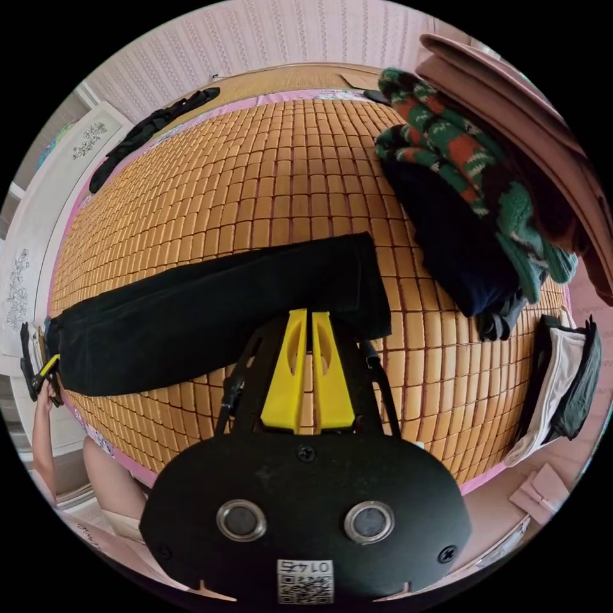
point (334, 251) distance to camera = 9 inches.
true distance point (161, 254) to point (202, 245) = 4 inches.
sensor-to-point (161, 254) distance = 10 inches.
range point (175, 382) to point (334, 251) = 12 inches.
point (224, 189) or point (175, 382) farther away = Point (224, 189).
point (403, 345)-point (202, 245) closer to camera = Point (403, 345).
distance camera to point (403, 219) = 9 inches.
